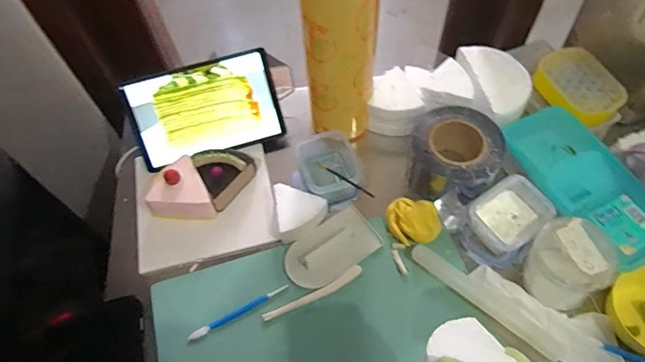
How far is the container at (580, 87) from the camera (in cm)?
74.6
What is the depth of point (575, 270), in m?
0.542
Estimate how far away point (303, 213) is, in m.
0.667
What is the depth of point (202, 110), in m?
0.737
